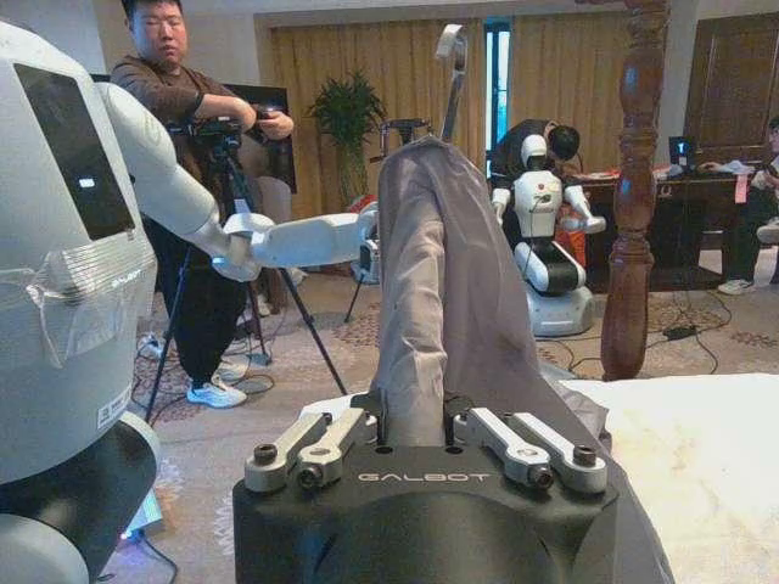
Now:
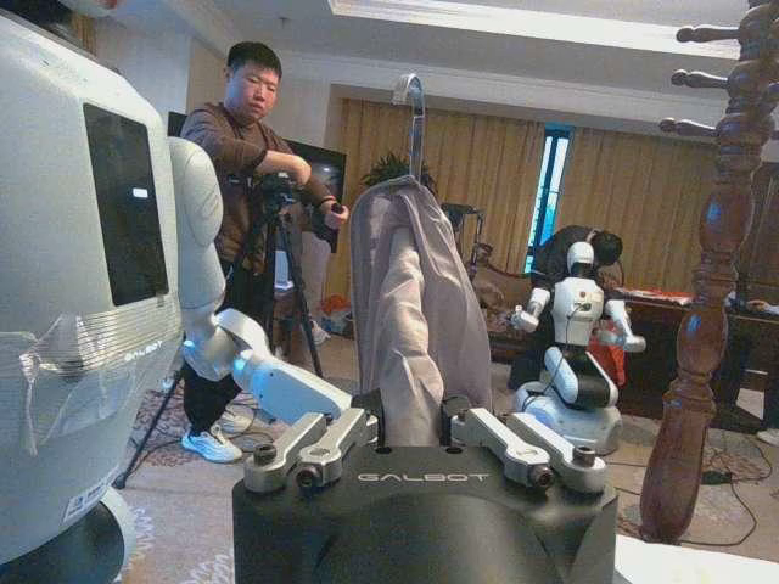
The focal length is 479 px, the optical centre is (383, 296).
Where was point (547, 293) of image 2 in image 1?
[507, 192]
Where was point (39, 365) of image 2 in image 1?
[43, 294]
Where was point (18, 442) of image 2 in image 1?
[43, 360]
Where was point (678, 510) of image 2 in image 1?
[632, 353]
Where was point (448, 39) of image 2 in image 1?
out of view
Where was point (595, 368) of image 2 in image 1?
[562, 254]
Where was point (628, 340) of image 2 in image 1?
[589, 222]
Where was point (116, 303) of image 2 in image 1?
[92, 238]
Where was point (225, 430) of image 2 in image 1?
[226, 378]
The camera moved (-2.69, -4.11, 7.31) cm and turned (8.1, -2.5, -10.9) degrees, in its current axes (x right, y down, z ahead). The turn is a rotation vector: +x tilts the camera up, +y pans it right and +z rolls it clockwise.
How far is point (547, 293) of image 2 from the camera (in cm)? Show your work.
In image 1: (507, 192)
Lens distortion: small
Without the rotation = (507, 192) rotated by (-8.1, 2.5, 10.9) degrees = (538, 287)
Parallax in x = 538 − 547 = -9 px, too small to triangulate
Estimated depth ≈ 279.7 cm
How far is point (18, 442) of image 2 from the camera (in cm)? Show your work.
In image 1: (43, 360)
Lens distortion: small
Without the rotation = (43, 360) rotated by (-8.1, 2.5, 10.9) degrees = (55, 363)
Parallax in y = 363 − 442 = -79 px
Pixels from centre = 363 − 296 = 67 px
Depth = (focal length × move down − pixels from centre × move ahead) / parallax = (479 × (-4.11) − 67 × 7.31) / (-79) = (-1968.69 − 489.77) / (-79) = -2458.46 / (-79) = 31.1 cm
